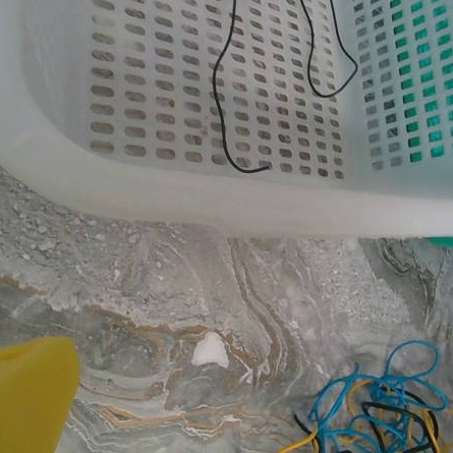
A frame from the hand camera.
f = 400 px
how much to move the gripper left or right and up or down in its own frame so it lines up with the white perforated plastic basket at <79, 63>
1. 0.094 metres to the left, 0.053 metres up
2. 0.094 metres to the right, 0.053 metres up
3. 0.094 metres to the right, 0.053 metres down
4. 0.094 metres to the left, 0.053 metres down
1.

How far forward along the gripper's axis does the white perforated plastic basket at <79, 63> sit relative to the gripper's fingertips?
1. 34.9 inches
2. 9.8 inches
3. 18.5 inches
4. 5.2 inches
4.

